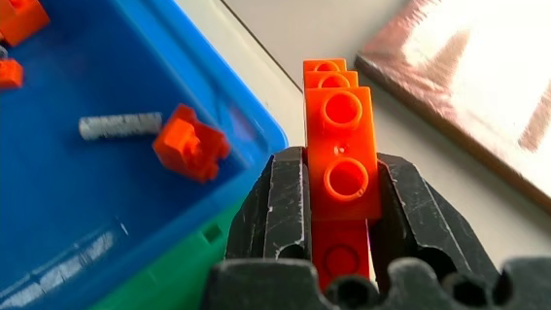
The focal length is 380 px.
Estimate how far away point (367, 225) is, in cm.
9.3
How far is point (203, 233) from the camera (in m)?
0.155
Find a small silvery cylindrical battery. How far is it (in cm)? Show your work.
Position in the image: (93, 128)
Edges: (79, 129), (161, 122)
Apparent span = √((161 − 79)² + (129 − 122)²) = 82 px
Physical span ≈ 4.8 cm
Depth = focal length × physical span ÷ apparent span = 380 × 4.8 ÷ 82 = 22.2 cm
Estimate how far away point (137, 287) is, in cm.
14.8
